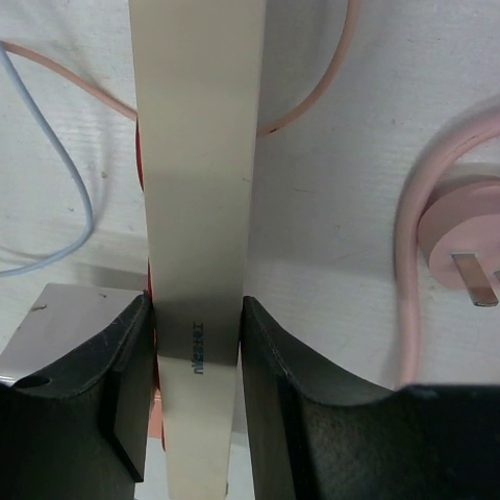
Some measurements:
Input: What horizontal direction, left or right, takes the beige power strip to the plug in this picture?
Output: right
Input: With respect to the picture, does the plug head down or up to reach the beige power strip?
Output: up
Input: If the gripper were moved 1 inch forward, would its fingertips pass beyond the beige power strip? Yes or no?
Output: Yes
